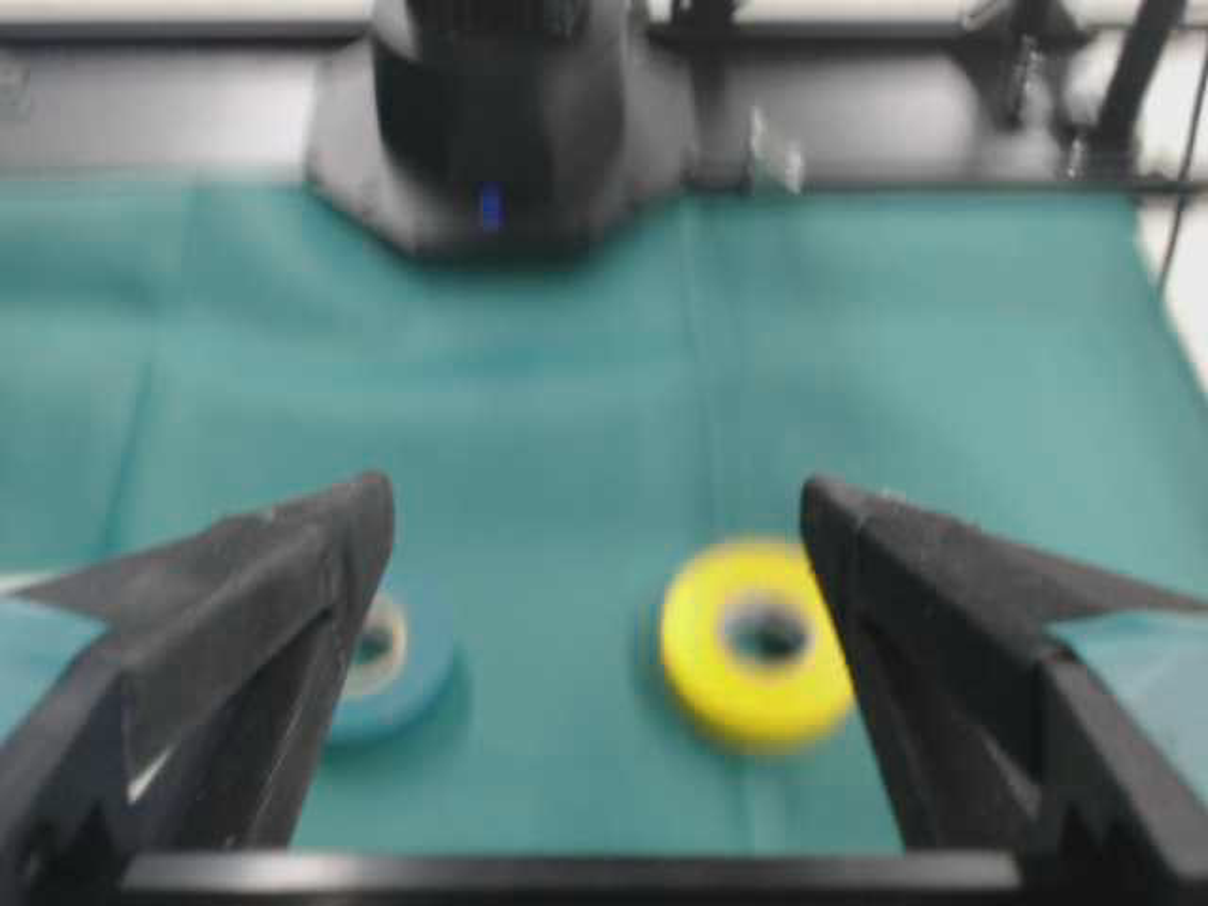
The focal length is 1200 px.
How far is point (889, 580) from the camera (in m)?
0.13
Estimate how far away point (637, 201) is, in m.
0.58
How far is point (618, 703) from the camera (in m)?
0.44
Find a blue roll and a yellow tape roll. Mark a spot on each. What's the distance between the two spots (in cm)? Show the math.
Blue roll: at (391, 687), depth ≈ 42.3 cm
Yellow tape roll: at (748, 642), depth ≈ 44.1 cm
Difference across the image ≈ 12.8 cm
Depth difference = 44.1 − 42.3 = 1.8 cm
Straight-line distance = √(difference across the image² + depth difference²) = √(12.8² + 1.8²) = 12.9 cm
